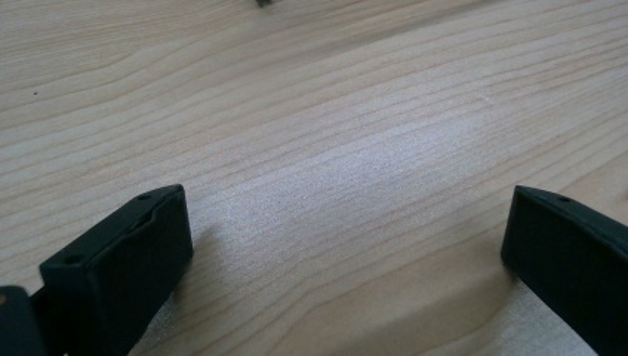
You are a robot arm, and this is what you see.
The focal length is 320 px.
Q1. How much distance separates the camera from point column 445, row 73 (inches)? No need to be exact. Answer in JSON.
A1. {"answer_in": 5}

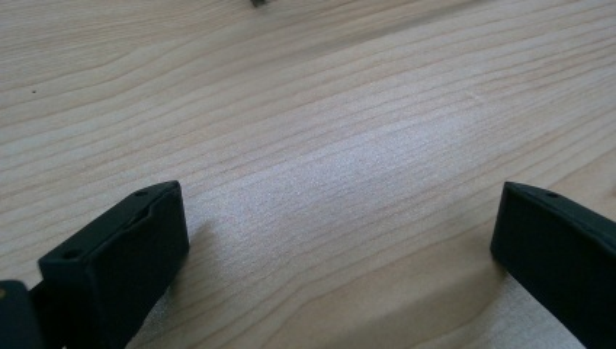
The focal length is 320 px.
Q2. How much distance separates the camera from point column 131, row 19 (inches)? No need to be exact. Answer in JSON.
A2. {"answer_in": 6}

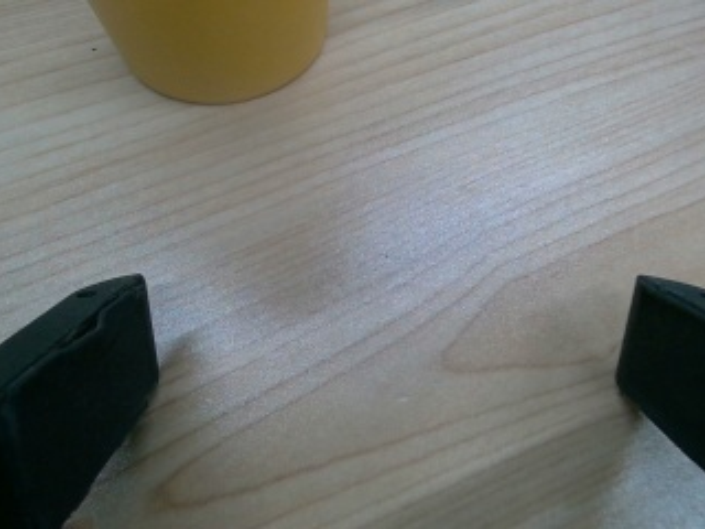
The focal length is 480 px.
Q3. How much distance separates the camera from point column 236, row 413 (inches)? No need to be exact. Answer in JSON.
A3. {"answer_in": 4}

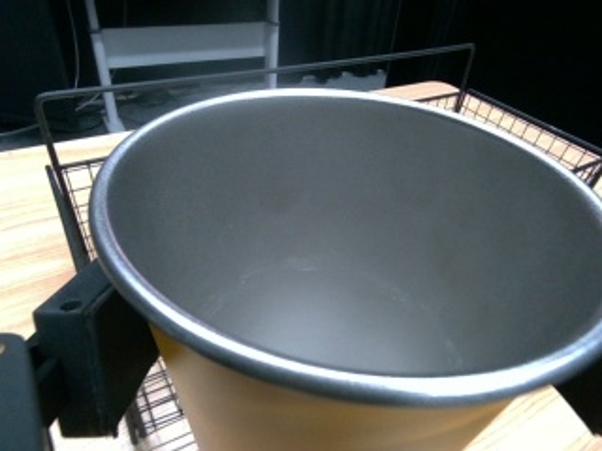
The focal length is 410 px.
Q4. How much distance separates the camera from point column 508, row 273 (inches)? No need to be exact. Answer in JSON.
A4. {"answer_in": 3}

